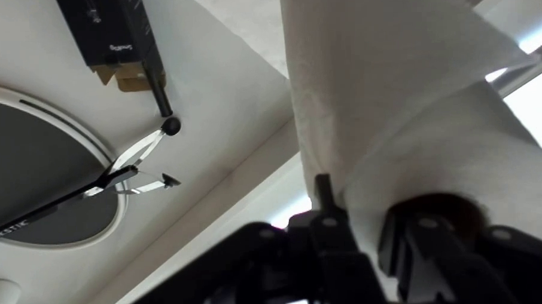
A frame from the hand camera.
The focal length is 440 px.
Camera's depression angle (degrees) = 48
